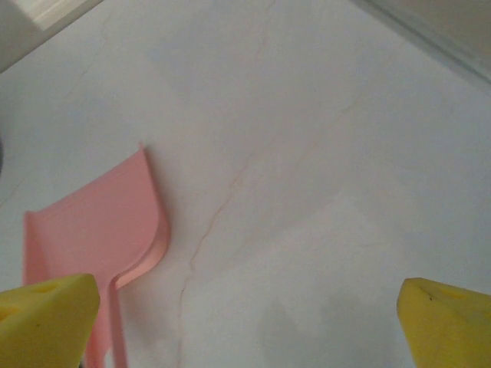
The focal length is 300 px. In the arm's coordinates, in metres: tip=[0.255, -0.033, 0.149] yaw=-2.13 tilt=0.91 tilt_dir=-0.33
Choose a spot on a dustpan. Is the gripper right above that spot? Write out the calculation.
Dustpan: pixel (88, 230)
Where the gripper would land: (299, 305)
Error right in the image ~ -0.198 m
Error up in the image ~ 0.067 m
Image right, in the arm's axes = (cos(yaw), sin(yaw)) = (cos(-2.13), sin(-2.13)) = (-0.531, -0.848)
Image up, in the arm's axes = (-sin(yaw), cos(yaw)) = (0.848, -0.531)
Move = error right * image right + error up * image up = -0.198 * (-0.531, -0.848) + 0.067 * (0.848, -0.531) = (0.162, 0.132) m
New position = tip + move = (0.255, -0.033) + (0.162, 0.132) = (0.417, 0.099) m
Distance to move = sqrt(0.162**2 + 0.132**2) = 0.209 m
Lined up (within 0.02 m)? 0.209 >= 0.02, so no
